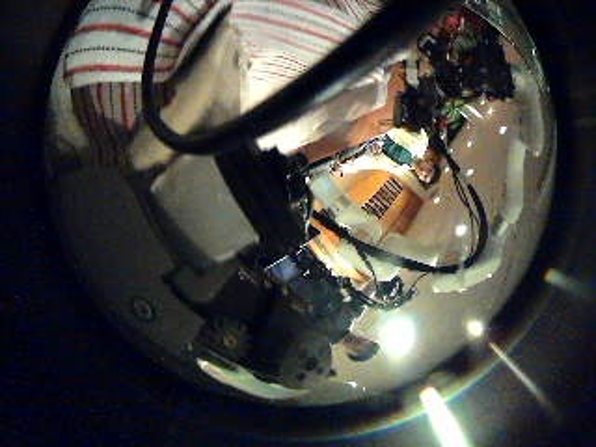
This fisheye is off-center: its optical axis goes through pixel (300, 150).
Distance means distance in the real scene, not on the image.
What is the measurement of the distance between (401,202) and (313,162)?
19.882 feet

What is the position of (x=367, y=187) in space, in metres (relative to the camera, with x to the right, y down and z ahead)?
(2.736, 1.479, 5.273)

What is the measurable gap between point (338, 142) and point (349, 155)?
0.710 metres

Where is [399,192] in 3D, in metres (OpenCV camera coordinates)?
(4.083, 1.733, 4.904)

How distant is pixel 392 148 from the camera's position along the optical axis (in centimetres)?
108.7

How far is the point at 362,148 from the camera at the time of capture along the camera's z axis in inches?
40.04

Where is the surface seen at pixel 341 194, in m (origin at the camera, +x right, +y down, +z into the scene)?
(0.145, 0.154, 0.470)

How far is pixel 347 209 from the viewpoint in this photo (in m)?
0.433

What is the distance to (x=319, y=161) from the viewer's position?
50.9 cm

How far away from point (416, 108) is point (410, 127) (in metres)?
0.036

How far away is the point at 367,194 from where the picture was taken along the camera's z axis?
502.7cm

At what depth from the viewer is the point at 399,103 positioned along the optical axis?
0.712ft

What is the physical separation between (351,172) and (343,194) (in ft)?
2.342

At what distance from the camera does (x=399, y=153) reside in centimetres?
104.7

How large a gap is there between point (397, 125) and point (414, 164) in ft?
3.745

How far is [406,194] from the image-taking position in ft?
15.698

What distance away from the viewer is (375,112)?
38.6cm

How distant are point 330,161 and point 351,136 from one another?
0.168 metres
